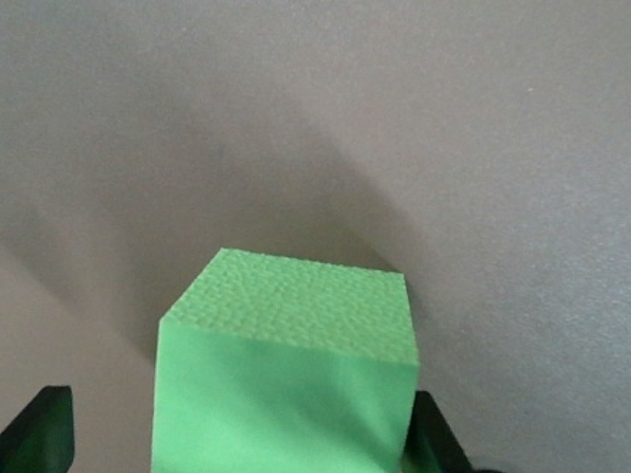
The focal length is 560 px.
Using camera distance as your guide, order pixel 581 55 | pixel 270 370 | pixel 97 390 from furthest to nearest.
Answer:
pixel 97 390 > pixel 581 55 > pixel 270 370

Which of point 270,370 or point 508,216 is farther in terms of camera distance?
point 508,216

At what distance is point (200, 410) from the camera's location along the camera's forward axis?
0.438 feet

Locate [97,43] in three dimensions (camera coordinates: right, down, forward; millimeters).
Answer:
(-71, -63, 173)

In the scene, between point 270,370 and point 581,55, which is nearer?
point 270,370

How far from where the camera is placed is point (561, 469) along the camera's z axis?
19.8 centimetres

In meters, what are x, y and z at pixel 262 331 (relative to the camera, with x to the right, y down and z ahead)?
(-0.013, 0.022, 0.133)

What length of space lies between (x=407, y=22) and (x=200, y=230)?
0.093 m

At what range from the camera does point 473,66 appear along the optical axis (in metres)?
0.166

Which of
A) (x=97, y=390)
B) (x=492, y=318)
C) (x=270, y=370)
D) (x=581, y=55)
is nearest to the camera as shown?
(x=270, y=370)

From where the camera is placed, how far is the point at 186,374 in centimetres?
13.2

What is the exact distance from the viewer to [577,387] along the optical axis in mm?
190

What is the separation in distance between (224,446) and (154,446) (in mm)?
18

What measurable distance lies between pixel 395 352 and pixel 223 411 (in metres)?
0.043

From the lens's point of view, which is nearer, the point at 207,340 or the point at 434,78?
the point at 207,340

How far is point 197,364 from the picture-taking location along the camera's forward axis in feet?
0.431

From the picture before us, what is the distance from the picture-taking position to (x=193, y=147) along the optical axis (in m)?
0.180

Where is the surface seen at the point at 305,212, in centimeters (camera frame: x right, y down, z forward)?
(-0.4, -0.8, 18.2)

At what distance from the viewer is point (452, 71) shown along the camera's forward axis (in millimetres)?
167

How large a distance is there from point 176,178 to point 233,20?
0.054 m

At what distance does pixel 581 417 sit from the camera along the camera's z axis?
0.192 metres

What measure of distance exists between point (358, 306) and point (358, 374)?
2.9 centimetres

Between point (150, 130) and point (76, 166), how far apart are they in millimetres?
30
